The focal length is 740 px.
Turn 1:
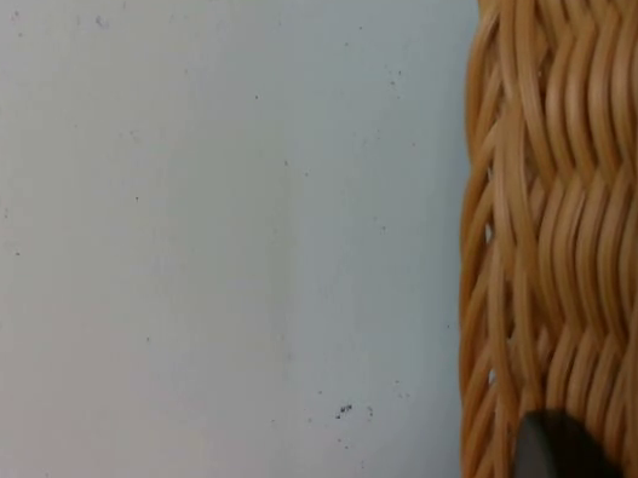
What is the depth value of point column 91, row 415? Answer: That's 21.6 centimetres.
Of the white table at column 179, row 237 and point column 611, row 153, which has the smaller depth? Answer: Closer: point column 611, row 153
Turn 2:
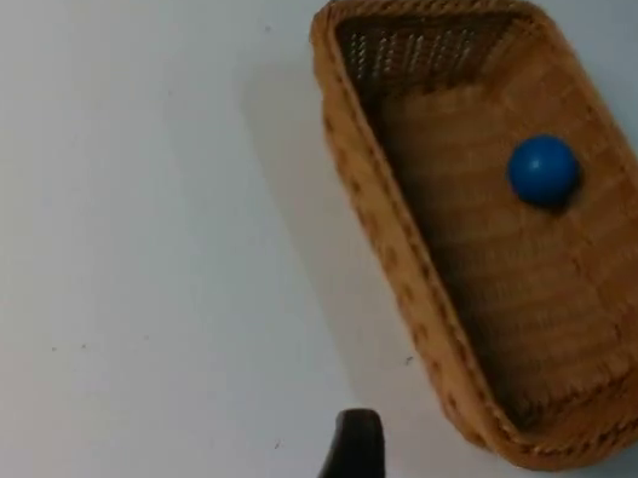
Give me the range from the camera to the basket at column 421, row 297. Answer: 40.4 centimetres from the camera.
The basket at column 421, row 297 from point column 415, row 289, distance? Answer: Close to 1.1 centimetres.
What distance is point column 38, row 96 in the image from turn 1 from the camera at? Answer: Looks like 20.6 centimetres.
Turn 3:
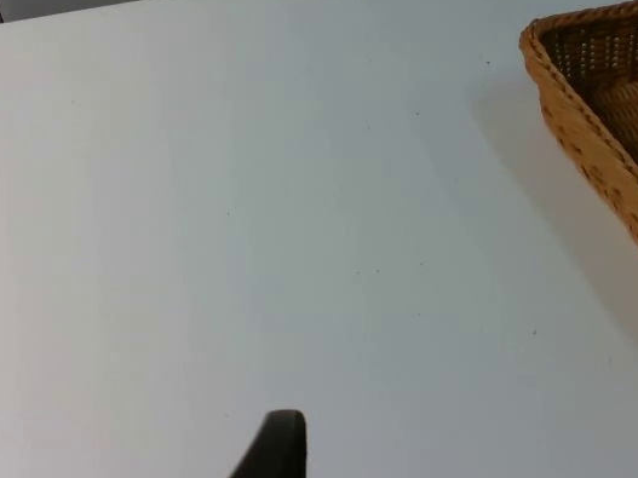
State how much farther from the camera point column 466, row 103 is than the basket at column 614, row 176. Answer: The gap is 12.0 centimetres.
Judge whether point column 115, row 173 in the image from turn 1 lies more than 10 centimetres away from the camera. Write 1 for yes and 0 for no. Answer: 1
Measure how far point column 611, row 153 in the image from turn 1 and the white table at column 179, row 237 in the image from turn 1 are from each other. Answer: Roughly 14.0 centimetres.
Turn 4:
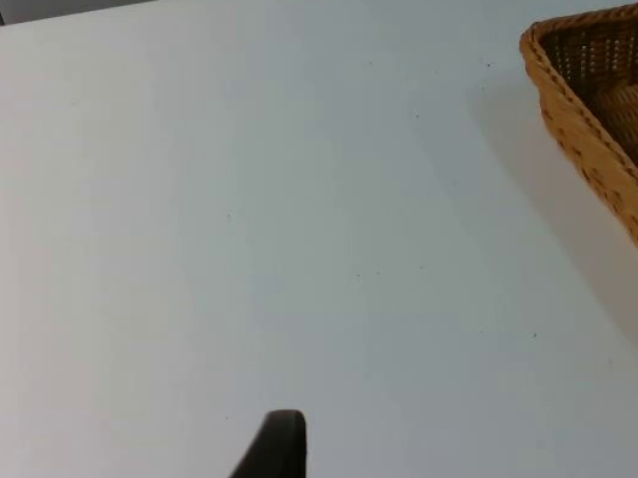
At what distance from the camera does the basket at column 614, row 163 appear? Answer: Somewhere near 50.6 centimetres.
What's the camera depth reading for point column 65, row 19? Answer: The camera is 73.6 centimetres from point column 65, row 19.
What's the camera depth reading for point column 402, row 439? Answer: Approximately 43.0 centimetres.
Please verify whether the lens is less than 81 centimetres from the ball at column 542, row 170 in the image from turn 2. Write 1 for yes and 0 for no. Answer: 1
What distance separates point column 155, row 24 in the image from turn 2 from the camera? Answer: 49.8 centimetres from the camera.
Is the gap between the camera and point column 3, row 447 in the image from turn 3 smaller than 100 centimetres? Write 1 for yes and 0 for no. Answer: 1
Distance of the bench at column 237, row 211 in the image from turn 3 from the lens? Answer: 55.5 centimetres.
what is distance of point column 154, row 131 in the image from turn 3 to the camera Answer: I'd say 61.9 centimetres.
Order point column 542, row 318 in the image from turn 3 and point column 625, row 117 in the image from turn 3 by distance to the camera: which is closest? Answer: Point column 542, row 318 in the image from turn 3 is in front.
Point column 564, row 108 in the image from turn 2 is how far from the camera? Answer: Its depth is about 51.9 centimetres.
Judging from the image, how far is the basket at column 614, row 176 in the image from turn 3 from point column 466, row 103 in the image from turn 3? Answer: They're about 16.0 centimetres apart.
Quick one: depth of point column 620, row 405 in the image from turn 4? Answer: The depth is 44.2 centimetres.
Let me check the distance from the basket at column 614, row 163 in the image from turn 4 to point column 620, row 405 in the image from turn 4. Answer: Best guess: 16.5 centimetres.
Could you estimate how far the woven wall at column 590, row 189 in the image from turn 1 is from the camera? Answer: I'd estimate 13.3 centimetres.
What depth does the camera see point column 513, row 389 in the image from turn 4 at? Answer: Point column 513, row 389 in the image from turn 4 sits about 45.1 centimetres away.
